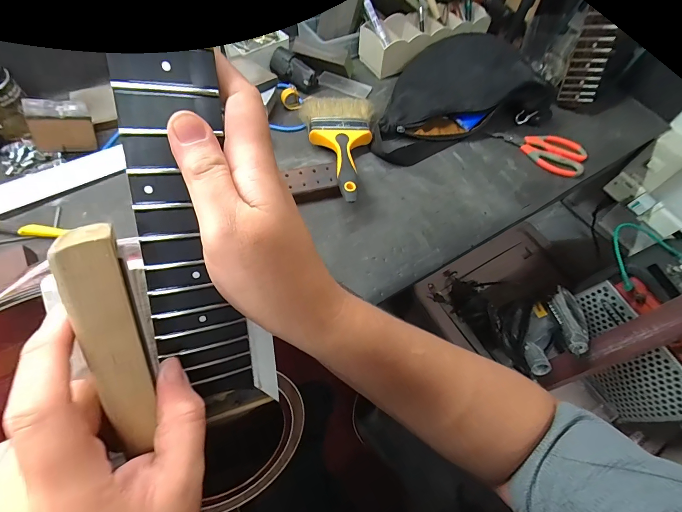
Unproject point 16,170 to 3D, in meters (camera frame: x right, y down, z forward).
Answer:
(-0.476, -0.125, 0.482)

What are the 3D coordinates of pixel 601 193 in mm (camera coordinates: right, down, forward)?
(587, -142, 741)

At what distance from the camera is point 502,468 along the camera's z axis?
0.892ft

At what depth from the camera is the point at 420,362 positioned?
234mm

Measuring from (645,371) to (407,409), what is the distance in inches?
25.34

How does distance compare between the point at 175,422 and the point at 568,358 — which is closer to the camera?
the point at 175,422

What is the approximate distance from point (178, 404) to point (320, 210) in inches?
12.98

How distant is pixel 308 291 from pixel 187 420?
0.097m

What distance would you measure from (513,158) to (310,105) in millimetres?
356

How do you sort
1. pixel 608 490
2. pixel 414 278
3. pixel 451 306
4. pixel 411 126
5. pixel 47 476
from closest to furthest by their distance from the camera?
1. pixel 47 476
2. pixel 608 490
3. pixel 414 278
4. pixel 411 126
5. pixel 451 306

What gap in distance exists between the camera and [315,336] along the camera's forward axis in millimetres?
198

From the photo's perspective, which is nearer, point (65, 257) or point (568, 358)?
point (65, 257)

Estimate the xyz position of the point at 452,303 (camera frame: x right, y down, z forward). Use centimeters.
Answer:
(28.4, 12.1, 84.0)

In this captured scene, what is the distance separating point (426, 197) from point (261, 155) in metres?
0.366

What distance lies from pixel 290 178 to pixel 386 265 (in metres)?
0.188

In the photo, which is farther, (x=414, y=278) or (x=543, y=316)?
(x=543, y=316)

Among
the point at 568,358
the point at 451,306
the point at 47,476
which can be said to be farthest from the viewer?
the point at 451,306

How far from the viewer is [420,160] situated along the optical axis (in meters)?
0.540

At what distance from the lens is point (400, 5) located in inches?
24.95

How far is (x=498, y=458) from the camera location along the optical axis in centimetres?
27.0

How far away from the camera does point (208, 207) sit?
16.9 centimetres

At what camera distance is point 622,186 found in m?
0.680

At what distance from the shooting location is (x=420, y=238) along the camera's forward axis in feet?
1.542
